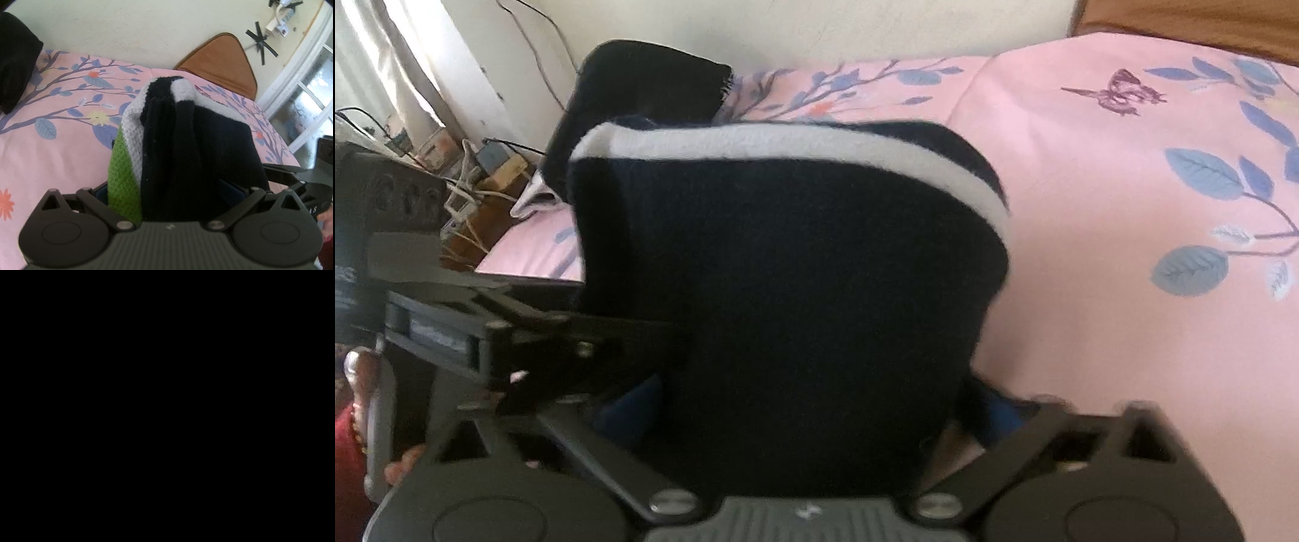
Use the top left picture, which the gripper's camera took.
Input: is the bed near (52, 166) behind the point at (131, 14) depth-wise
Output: no
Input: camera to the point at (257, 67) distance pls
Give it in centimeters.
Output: about 49.1 cm
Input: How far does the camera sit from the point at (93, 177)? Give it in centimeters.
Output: about 14.0 cm
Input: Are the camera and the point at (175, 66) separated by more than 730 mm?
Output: no
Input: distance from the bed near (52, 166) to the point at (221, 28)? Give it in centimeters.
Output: about 49.7 cm
